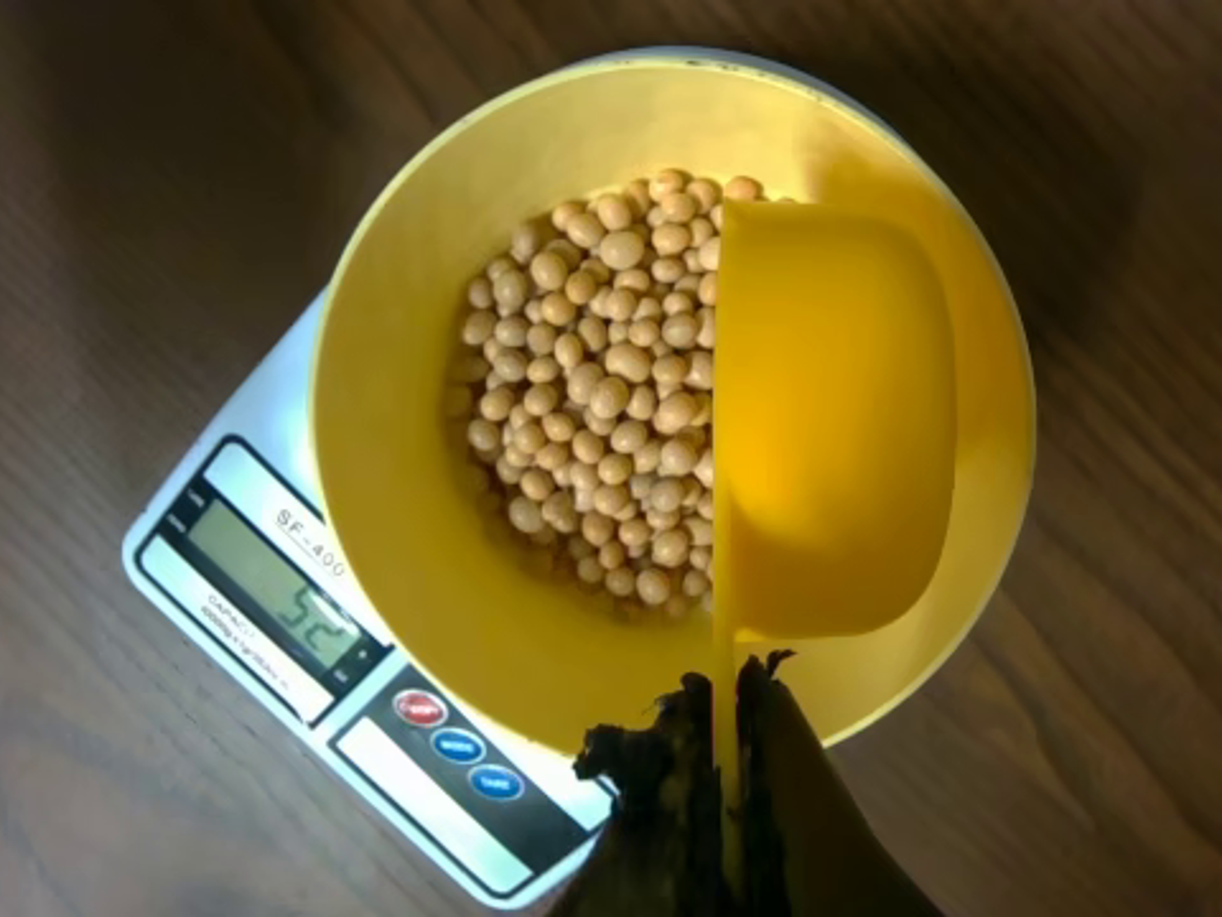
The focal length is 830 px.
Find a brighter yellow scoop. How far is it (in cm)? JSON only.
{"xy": [831, 306], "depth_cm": 10.0}
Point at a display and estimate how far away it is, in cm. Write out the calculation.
Location: (227, 538)
Opposite edges: (202, 518), (344, 650)
Size in the image = √((344 - 202)² + (650 - 518)²) = 194 px
Real size ≈ 5.0 cm
Distance from the camera = focal length × real size / size in the image = 830 × 5.0 / 194 = 21.4 cm
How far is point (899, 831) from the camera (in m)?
0.238
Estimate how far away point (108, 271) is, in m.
0.222
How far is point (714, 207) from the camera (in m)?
0.162
